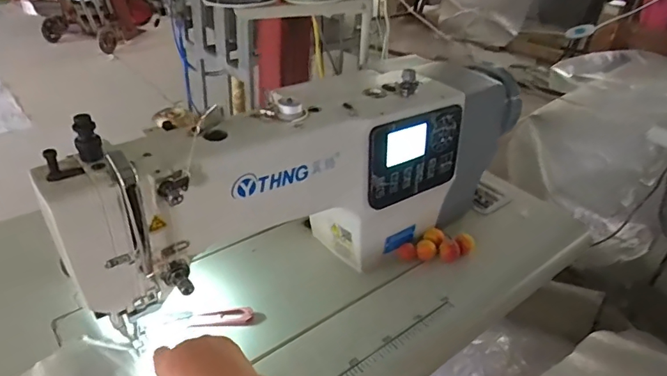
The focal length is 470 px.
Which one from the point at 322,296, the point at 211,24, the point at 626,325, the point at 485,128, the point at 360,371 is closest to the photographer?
the point at 360,371

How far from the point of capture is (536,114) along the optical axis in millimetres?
1651

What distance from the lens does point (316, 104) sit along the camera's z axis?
0.518 metres

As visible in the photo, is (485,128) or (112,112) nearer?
(485,128)

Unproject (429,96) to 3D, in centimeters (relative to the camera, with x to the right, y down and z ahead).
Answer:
(11.1, -10.6, 54.8)

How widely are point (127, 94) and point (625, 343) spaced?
209.8 cm

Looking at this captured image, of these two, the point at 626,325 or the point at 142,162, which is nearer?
the point at 142,162

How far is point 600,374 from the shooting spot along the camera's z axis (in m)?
0.865

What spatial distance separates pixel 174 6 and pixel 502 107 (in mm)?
1652

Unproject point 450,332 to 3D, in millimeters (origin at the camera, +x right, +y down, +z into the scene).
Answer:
(130, 162, 531)

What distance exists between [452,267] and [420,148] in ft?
0.609

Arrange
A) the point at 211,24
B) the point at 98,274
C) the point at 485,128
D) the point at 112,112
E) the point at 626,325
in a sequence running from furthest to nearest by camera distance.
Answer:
the point at 112,112
the point at 211,24
the point at 626,325
the point at 485,128
the point at 98,274

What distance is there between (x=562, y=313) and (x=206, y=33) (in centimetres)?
158.4

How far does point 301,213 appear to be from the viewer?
0.532 m

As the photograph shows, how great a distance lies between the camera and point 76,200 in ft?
1.169

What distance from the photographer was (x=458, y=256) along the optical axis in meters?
0.635

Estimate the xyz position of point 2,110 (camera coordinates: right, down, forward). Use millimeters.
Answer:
(-1585, -368, 2272)

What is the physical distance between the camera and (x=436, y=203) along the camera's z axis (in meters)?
0.637

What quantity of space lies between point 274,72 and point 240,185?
0.816m

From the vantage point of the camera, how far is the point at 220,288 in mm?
600

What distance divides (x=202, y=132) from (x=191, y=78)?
5.825ft

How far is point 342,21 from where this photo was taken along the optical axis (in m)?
1.195
